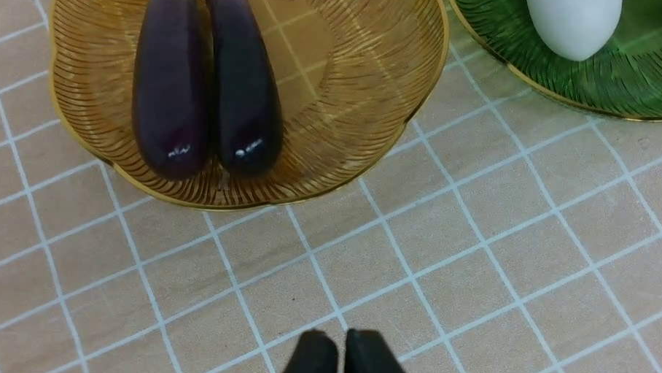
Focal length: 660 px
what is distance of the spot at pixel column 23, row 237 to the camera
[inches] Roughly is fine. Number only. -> 16
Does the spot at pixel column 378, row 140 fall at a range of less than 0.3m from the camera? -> Nope.
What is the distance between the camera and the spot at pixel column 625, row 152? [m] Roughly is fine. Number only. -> 0.41
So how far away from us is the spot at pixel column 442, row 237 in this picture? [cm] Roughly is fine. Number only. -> 39
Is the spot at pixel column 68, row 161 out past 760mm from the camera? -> Nope.
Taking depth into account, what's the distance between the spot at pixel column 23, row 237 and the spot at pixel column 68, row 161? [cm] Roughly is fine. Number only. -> 6
